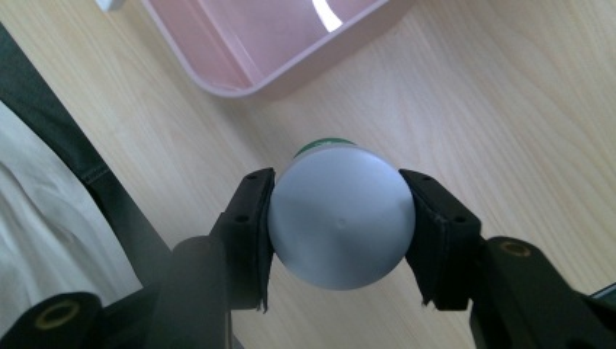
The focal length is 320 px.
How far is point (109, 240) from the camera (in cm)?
35.2
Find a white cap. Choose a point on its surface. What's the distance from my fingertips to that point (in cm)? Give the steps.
Where the fingertips would meet: at (332, 192), depth ≈ 11.2 cm
White cap: at (340, 217), depth ≈ 8.3 cm
Ahead = object depth - fingertip depth = 8.3 - 11.2 = -2.9 cm
Right of the fingertips ≈ 0.0 cm
Down from the fingertips ≈ 0.5 cm
Distance = √(ahead² + right² + down²) = √((-2.9)² + 0.0² + 0.5²) = 2.9 cm
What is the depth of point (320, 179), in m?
0.084
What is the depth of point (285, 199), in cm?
8.5
